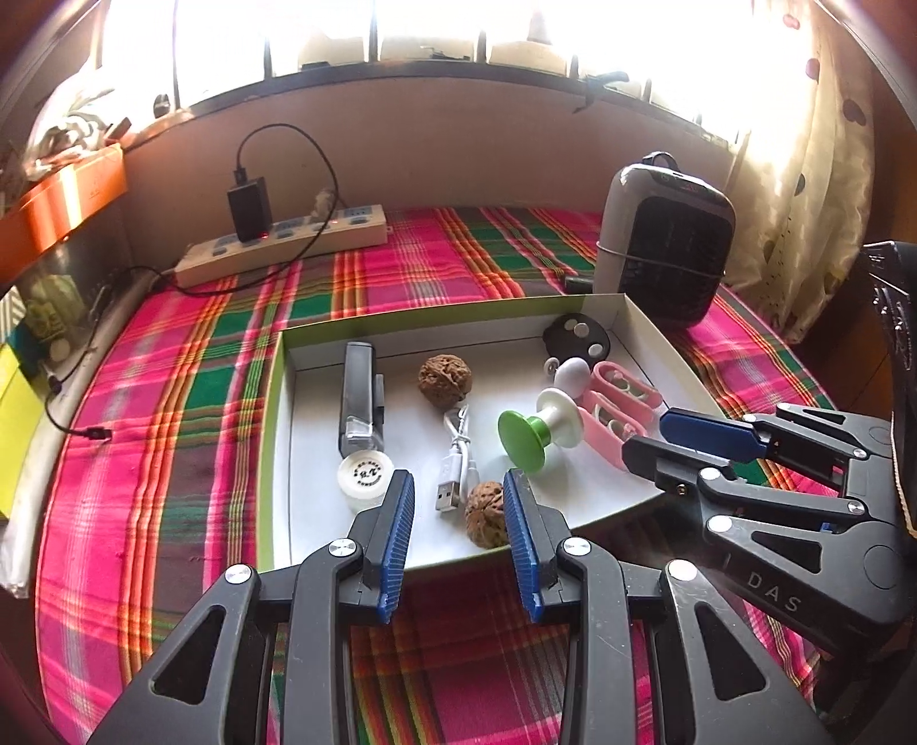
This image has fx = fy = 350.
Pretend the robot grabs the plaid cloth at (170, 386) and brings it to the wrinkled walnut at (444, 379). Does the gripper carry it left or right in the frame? right
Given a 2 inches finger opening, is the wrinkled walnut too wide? no
